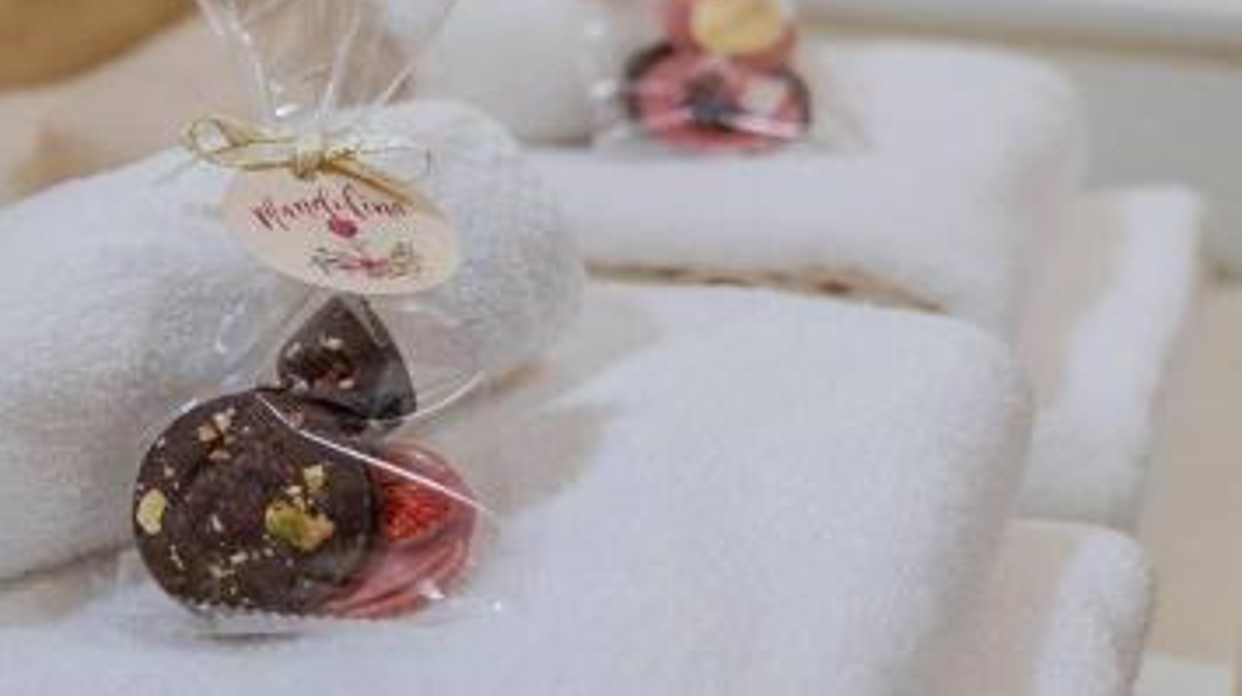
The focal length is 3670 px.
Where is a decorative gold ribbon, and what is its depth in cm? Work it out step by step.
Position in the image: (302, 152)
Opposite edges: (187, 134), (425, 173)
Span in pixels = sqrt((425 - 187)^2 + (173 - 134)^2) = 241 px
Actual span: about 5.3 cm
Distance = focal length * actual span / span in pixels = 3670 * 5.3 / 241 = 80.7 cm
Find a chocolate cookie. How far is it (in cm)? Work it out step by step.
Position in the image: (253, 505)
Opposite edges: (134, 498), (376, 508)
Span in pixels = sqrt((376 - 134)^2 + (508 - 498)^2) = 242 px
Actual span: about 4.9 cm
Distance = focal length * actual span / span in pixels = 3670 * 4.9 / 242 = 74.3 cm
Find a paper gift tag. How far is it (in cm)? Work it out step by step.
Position in the image: (341, 232)
Opposite edges: (222, 204), (456, 260)
Span in pixels = sqrt((456 - 222)^2 + (260 - 204)^2) = 241 px
Actual span: about 5.2 cm
Distance = focal length * actual span / span in pixels = 3670 * 5.2 / 241 = 79.2 cm
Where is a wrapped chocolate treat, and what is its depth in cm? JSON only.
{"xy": [341, 295], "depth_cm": 79.2}
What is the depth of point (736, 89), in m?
1.030
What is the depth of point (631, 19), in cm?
105.7
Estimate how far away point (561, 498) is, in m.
0.800
